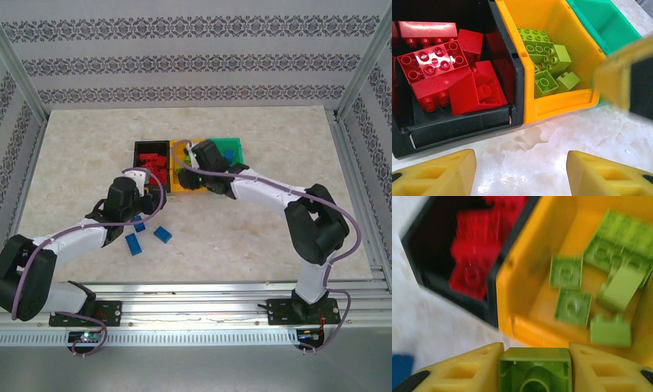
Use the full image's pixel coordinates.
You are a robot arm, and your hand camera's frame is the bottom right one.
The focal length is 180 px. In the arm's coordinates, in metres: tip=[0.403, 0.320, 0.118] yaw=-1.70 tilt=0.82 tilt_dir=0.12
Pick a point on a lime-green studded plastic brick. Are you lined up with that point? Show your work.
Lime-green studded plastic brick: pixel (534, 375)
Where the gripper would land if lowered vertically: (534, 351)
Error right in the picture ≈ 0.005 m
Error up in the picture ≈ -0.008 m
Picture right, in the arm's axes = (cos(yaw), sin(yaw)) = (cos(-1.70), sin(-1.70)) = (-0.129, -0.992)
Picture up, in the arm's axes = (-sin(yaw), cos(yaw)) = (0.992, -0.129)
Move = error right × picture right + error up × picture up = 0.005 × (-0.129, -0.992) + (-0.008) × (0.992, -0.129) = (-0.009, -0.004) m
New position = tip + move = (0.403, 0.320) + (-0.009, -0.004) = (0.394, 0.316) m
Distance to move = √((-0.009)² + (-0.004)²) = 0.010 m
Lined up (within 0.02 m)? 0.010 < 0.02, so yes
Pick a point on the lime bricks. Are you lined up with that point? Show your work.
Lime bricks: pixel (572, 304)
Where the gripper would land if lowered vertically: (534, 351)
Error right in the picture ≈ 0.018 m
Error up in the picture ≈ 0.041 m
Picture right, in the arm's axes = (cos(yaw), sin(yaw)) = (cos(-1.70), sin(-1.70)) = (-0.129, -0.992)
Picture up, in the arm's axes = (-sin(yaw), cos(yaw)) = (0.992, -0.129)
Move = error right × picture right + error up × picture up = 0.018 × (-0.129, -0.992) + 0.041 × (0.992, -0.129) = (0.038, -0.023) m
New position = tip + move = (0.403, 0.320) + (0.038, -0.023) = (0.441, 0.297) m
Distance to move = √(0.038² + (-0.023)²) = 0.044 m
Lined up (within 0.02 m)? 0.044 ≥ 0.02, so no
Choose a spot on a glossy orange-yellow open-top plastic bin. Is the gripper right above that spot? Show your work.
Glossy orange-yellow open-top plastic bin: pixel (524, 286)
Where the gripper would land if lowered vertically: (534, 351)
Error right in the picture ≈ -0.021 m
Error up in the picture ≈ 0.054 m
Picture right, in the arm's axes = (cos(yaw), sin(yaw)) = (cos(-1.70), sin(-1.70)) = (-0.129, -0.992)
Picture up, in the arm's axes = (-sin(yaw), cos(yaw)) = (0.992, -0.129)
Move = error right × picture right + error up × picture up = -0.021 × (-0.129, -0.992) + 0.054 × (0.992, -0.129) = (0.056, 0.014) m
New position = tip + move = (0.403, 0.320) + (0.056, 0.014) = (0.459, 0.334) m
Distance to move = √(0.056² + 0.014²) = 0.058 m
Lined up (within 0.02 m)? 0.058 ≥ 0.02, so no
